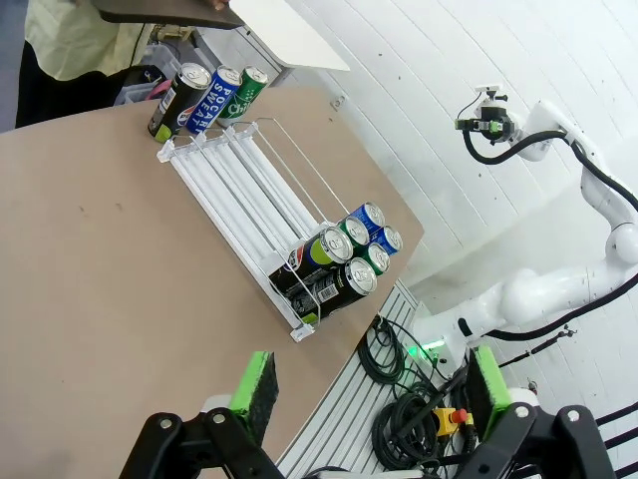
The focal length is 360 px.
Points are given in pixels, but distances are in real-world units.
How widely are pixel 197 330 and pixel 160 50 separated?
2059 mm

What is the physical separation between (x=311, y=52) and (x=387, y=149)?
83.3 cm

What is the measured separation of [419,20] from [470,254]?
1.348 m

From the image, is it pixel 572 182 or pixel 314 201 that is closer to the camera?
pixel 314 201

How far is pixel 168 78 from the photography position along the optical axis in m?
1.848

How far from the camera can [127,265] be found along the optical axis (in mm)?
423

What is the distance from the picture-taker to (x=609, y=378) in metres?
1.727

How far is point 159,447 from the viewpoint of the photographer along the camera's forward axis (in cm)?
8.1

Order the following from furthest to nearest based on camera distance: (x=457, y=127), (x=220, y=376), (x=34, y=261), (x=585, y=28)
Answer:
1. (x=585, y=28)
2. (x=457, y=127)
3. (x=220, y=376)
4. (x=34, y=261)

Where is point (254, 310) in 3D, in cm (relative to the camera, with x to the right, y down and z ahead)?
(-9.4, 10.1, 53.0)

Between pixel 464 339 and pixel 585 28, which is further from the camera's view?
pixel 585 28

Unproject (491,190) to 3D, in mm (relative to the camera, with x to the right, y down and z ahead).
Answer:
(942, -288, 1784)

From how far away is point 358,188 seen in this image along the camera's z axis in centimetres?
93.1

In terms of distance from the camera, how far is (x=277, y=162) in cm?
75.0

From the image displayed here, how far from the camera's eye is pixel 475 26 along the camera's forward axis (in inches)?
58.72

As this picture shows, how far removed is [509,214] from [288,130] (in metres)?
1.459

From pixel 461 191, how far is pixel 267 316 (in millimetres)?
1641

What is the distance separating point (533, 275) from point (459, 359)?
1.113 ft

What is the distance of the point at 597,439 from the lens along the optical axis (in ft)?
0.216

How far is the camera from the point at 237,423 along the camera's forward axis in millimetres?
94

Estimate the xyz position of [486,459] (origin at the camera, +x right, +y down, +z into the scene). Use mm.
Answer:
(41, 53, 70)

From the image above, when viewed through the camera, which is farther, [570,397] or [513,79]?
[570,397]

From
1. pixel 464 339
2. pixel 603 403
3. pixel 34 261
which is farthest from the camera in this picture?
pixel 603 403
